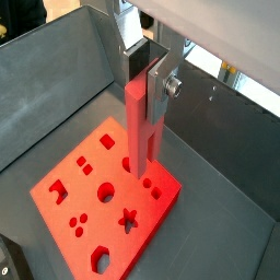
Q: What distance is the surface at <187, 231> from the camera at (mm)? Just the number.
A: 360
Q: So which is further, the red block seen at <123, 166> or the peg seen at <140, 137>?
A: red block
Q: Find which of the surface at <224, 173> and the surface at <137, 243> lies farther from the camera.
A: surface at <224, 173>
